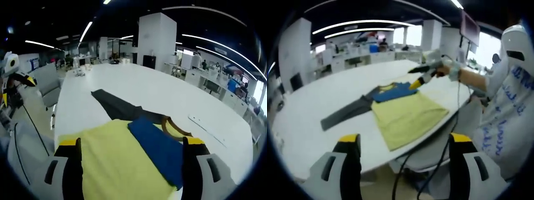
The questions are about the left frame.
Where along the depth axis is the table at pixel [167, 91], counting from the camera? Looks like 59.5 centimetres.
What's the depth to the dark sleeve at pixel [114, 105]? I'd estimate 42.7 centimetres.
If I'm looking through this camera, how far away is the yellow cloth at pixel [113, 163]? Its depth is about 19.4 centimetres.
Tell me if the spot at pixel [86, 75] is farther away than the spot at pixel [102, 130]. Yes
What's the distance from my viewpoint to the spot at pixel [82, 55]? Close to 465.1 centimetres.
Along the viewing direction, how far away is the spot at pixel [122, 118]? Roughly 35.9 centimetres from the viewpoint.
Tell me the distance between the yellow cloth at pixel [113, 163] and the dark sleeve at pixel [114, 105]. Around 27.6 centimetres, point to point.
